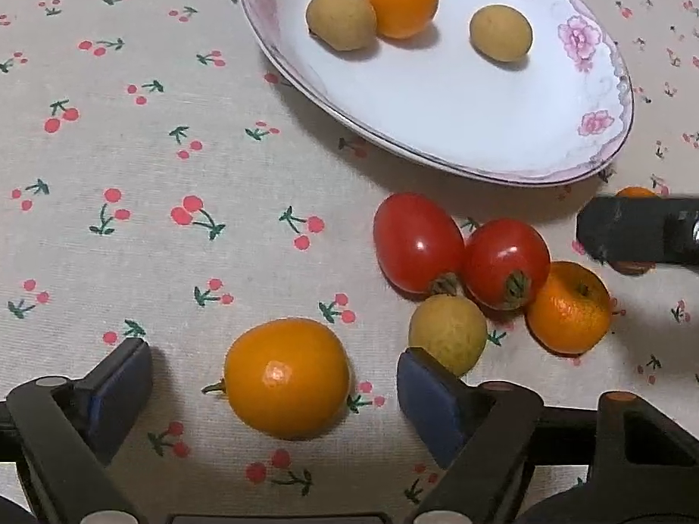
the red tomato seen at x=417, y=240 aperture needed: 2.8 centimeters
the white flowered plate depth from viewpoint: 23.6 centimeters
